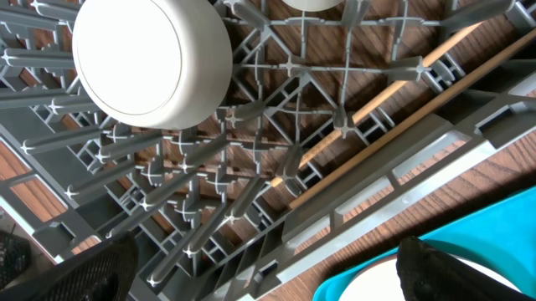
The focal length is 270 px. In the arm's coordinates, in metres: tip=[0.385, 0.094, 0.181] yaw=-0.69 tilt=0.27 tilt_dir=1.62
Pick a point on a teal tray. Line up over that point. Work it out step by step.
Teal tray: at (490, 237)
Where the gripper would land: (300, 145)
Gap right in the picture ≈ 0.185 m
Gap up in the picture ≈ -0.087 m
Picture right, in the arm's axes = (cos(yaw), sin(yaw)) = (cos(-0.69), sin(-0.69)) = (0.771, -0.637)
Picture up, in the arm's axes = (-sin(yaw), cos(yaw)) = (0.637, 0.771)
Move = gap right × picture right + gap up × picture up = 0.185 × (0.771, -0.637) + (-0.087) × (0.637, 0.771) = (0.087, -0.185) m
Target = tip + move = (0.385, 0.094) + (0.087, -0.185) = (0.472, -0.091) m
Length of the move = √(0.087² + (-0.185)²) = 0.204 m
Lined up to begin with (within 0.02 m)? 0.204 ≥ 0.02, so no
